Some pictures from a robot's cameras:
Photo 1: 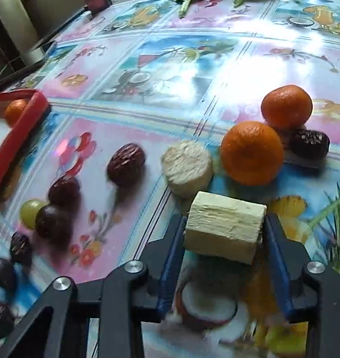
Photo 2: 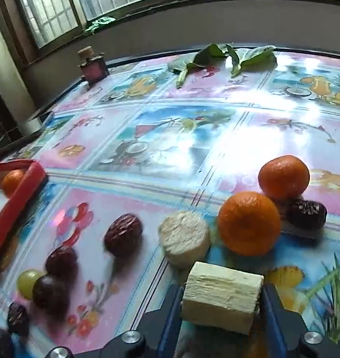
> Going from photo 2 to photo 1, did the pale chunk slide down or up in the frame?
up
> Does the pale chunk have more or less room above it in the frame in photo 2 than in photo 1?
more
